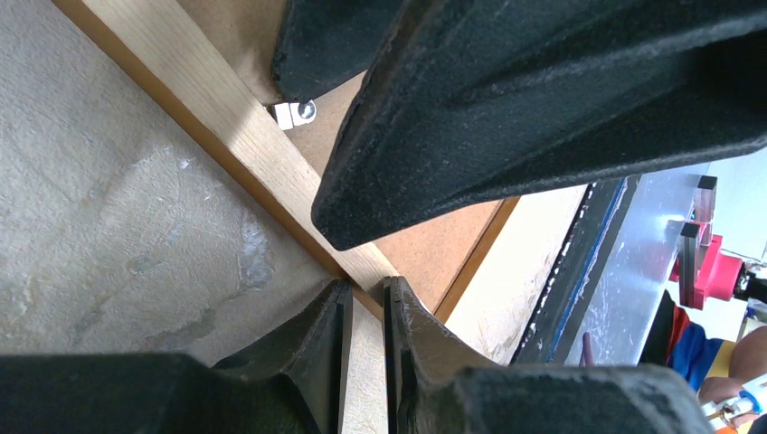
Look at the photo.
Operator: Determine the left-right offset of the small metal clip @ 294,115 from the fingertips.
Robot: Something like 2.1 cm to the left.
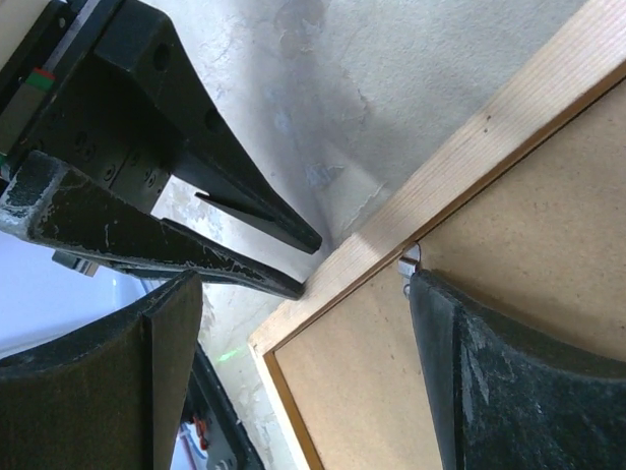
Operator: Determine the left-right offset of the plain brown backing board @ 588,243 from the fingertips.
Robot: Something like 7.0 cm to the right.
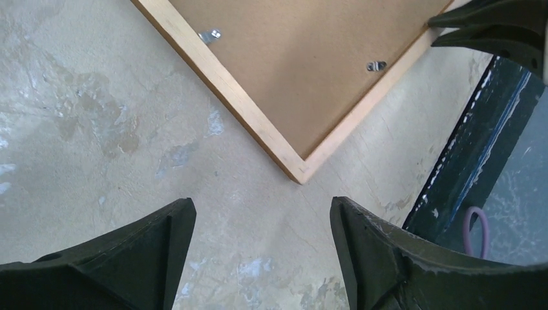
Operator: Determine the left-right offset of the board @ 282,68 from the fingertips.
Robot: Something like 1.2 cm to the right.
